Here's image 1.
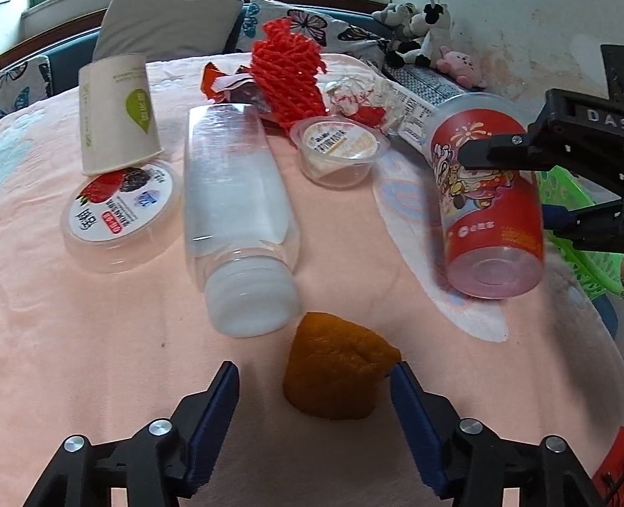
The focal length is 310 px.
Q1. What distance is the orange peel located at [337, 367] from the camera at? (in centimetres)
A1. The orange peel located at [337, 367] has a depth from the camera of 11.7 centimetres.

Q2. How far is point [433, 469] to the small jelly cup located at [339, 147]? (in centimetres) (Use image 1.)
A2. The estimated distance from the small jelly cup located at [339, 147] to point [433, 469] is 20.9 centimetres.

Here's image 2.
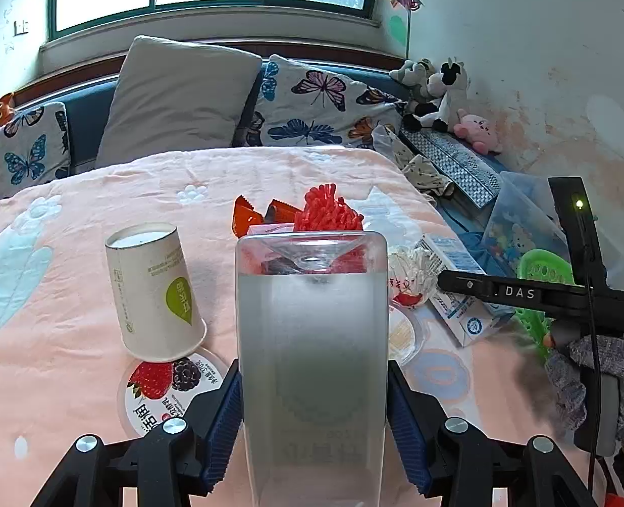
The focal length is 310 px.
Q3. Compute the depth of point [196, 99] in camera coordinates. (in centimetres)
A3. Measured from the camera, point [196, 99] is 91.4 centimetres away.

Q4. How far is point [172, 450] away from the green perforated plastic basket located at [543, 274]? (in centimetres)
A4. Between point [172, 450] and the green perforated plastic basket located at [543, 274], the distance is 52.9 centimetres.

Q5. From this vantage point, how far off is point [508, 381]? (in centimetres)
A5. Point [508, 381] has a depth from the camera of 23.2 centimetres.

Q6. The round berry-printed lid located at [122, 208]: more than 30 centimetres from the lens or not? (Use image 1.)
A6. No

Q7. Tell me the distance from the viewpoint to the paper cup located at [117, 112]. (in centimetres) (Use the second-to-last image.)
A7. The estimated depth of the paper cup located at [117, 112] from the camera is 16.5 centimetres.

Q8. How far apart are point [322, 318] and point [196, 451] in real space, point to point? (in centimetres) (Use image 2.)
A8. The vector from point [322, 318] to point [196, 451] has a length of 5.9 centimetres.

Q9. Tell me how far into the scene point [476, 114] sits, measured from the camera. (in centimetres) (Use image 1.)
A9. By my estimate, point [476, 114] is 16.4 centimetres from the camera.

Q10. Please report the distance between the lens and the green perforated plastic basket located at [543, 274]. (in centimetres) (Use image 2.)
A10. Measured from the camera, the green perforated plastic basket located at [543, 274] is 39.9 centimetres away.

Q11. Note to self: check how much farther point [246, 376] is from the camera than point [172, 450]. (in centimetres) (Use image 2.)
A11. The depth gap between point [172, 450] and the farther point [246, 376] is 4.0 centimetres.

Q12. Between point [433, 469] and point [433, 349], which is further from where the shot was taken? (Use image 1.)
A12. Comparing point [433, 469] and point [433, 349], the more distant object is point [433, 349].

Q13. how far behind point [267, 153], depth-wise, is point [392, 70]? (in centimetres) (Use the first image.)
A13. The distance from the camera to point [392, 70] exceeds that to point [267, 153] by 96.5 centimetres.

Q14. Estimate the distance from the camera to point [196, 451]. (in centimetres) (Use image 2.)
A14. The range from the camera to point [196, 451] is 6.7 centimetres.

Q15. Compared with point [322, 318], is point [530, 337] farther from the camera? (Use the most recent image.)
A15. Yes

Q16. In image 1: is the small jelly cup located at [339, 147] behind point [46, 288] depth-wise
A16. Yes

